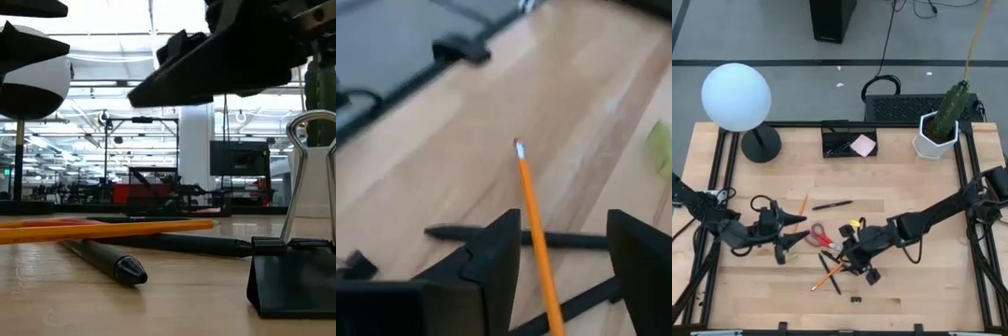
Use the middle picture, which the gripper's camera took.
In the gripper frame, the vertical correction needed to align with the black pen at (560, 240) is 0.056 meters down.
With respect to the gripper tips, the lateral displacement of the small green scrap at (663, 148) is 0.095 meters right.
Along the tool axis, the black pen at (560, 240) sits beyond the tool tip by 0.072 meters.
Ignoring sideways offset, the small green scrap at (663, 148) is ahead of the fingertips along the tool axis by 0.142 meters.
